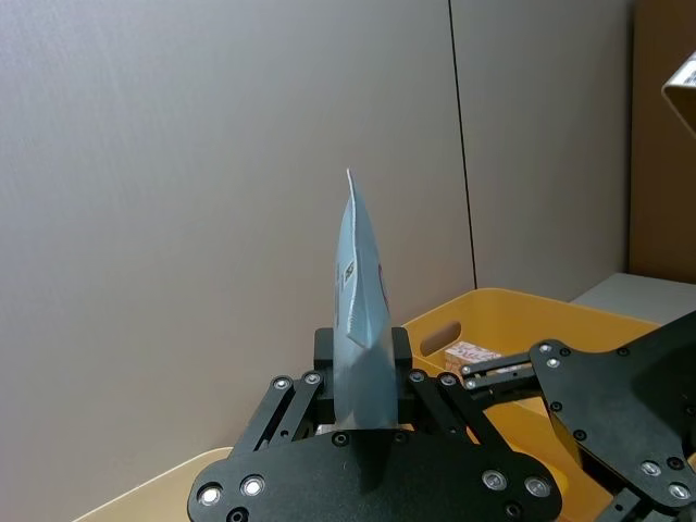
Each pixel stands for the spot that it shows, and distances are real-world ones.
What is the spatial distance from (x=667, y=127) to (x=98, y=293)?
924 mm

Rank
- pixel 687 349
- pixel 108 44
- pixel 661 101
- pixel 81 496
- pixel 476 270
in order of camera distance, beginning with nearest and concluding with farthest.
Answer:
1. pixel 687 349
2. pixel 108 44
3. pixel 81 496
4. pixel 476 270
5. pixel 661 101

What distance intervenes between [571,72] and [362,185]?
1.484 ft

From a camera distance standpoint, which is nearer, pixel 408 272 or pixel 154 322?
pixel 154 322

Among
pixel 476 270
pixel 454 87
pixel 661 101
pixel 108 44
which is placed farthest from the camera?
pixel 661 101

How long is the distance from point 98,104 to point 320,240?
237 mm

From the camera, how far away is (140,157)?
0.358 meters

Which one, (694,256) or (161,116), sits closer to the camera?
(161,116)

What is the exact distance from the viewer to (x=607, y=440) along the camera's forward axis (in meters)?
0.170

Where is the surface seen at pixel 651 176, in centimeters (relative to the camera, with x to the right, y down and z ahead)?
(58.1, -16.4, 80.7)

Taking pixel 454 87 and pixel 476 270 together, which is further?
pixel 476 270

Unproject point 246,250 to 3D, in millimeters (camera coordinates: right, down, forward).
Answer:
(-100, -12, 424)

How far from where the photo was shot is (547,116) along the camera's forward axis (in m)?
0.666

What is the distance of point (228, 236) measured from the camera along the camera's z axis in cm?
41.2

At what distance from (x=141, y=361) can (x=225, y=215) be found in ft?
0.500

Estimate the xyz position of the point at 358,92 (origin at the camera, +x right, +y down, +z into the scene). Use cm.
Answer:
(1.2, -18.5, 46.6)

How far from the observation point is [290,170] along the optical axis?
0.437 meters

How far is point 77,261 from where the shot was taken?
0.344 metres

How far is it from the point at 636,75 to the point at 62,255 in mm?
941

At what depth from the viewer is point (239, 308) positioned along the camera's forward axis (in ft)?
1.407

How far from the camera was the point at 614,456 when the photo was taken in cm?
16.5

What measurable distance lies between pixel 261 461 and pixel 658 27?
3.114 ft

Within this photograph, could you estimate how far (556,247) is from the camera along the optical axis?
73.8cm
